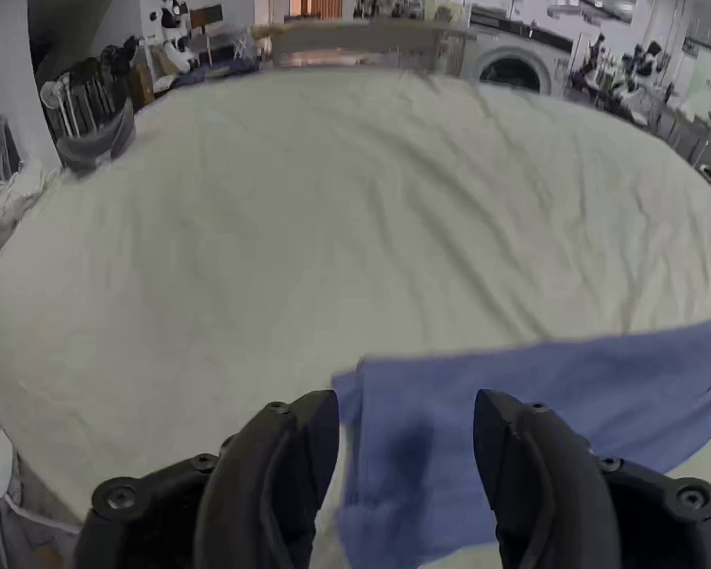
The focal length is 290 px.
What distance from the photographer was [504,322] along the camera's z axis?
20.8cm

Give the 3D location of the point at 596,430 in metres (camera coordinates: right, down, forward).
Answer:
(0.168, 0.112, 0.140)

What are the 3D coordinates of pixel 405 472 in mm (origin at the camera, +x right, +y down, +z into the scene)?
(26, 115, 149)

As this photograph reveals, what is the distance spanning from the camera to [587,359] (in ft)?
0.58

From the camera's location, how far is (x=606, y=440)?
0.435 feet

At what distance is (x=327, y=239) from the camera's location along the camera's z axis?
0.862ft

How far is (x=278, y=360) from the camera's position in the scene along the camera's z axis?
196 millimetres

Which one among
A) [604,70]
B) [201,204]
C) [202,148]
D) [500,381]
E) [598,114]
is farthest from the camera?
[604,70]

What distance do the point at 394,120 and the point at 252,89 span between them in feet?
1.32

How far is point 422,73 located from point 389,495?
0.99 metres

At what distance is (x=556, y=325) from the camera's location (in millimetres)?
203

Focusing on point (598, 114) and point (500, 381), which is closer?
point (500, 381)

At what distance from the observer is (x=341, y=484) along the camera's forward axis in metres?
0.15

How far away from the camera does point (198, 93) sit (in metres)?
0.60

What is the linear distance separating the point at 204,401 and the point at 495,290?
24.4 centimetres

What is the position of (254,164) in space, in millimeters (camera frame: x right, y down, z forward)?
(-137, -154, 344)

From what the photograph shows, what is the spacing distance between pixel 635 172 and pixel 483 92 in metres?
0.46

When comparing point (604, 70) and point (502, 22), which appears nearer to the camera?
point (502, 22)

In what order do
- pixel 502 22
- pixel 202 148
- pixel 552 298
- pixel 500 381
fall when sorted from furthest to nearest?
pixel 502 22 → pixel 202 148 → pixel 552 298 → pixel 500 381

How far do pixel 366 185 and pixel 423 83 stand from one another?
544mm

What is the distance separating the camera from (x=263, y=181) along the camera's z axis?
0.32m

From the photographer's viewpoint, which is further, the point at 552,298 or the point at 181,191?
the point at 181,191

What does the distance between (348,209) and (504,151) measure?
292mm
